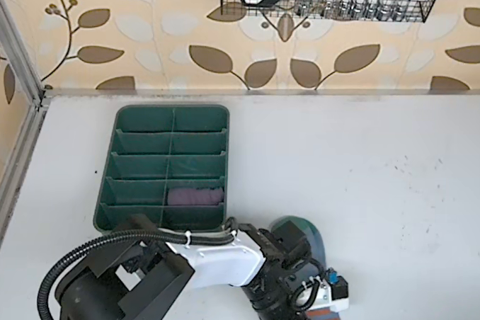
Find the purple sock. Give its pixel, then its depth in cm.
(175, 195), 98.0 cm
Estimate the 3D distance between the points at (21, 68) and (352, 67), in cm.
76.0
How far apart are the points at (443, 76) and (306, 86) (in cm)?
32.3
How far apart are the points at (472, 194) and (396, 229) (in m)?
0.191
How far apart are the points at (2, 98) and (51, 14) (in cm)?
22.3
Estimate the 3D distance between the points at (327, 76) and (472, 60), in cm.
32.8
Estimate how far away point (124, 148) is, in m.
1.093
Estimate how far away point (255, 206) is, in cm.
105.2
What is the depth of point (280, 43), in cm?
115.8
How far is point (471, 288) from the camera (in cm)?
92.6
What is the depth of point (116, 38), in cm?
113.8
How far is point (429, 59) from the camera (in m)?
1.190
